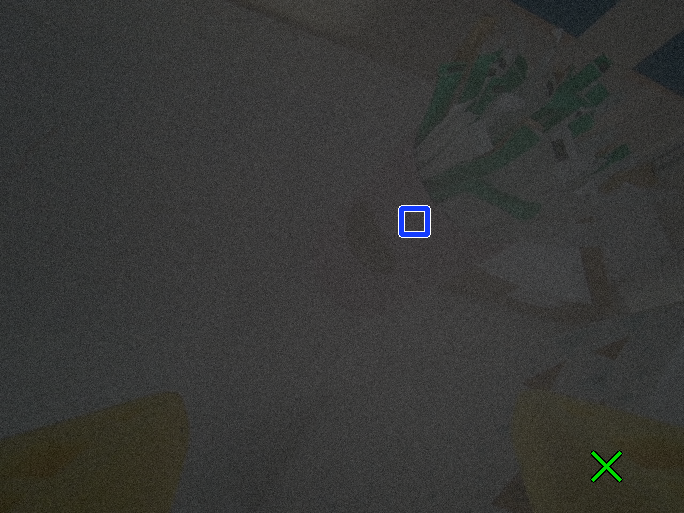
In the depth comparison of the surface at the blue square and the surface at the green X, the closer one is the surface at the green X.
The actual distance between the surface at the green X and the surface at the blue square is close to 21 cm.
